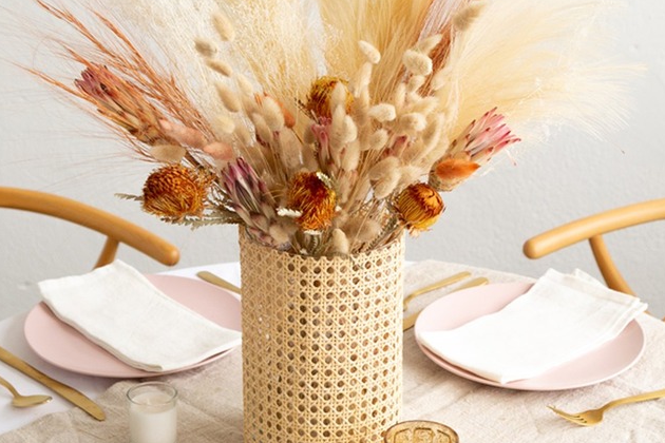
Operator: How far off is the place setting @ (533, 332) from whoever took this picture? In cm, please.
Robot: The depth is 219.4 centimeters.
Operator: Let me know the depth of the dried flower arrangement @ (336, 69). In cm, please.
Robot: It's roughly 181.7 centimeters from the lens.
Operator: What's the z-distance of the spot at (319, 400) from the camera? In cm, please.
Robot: Approximately 187.8 centimeters.
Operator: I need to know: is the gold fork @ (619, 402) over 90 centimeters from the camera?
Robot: Yep
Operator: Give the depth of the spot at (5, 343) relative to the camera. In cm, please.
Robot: 223.0 centimeters, roughly.
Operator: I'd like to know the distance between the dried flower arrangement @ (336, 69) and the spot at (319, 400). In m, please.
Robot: Around 0.325 meters.
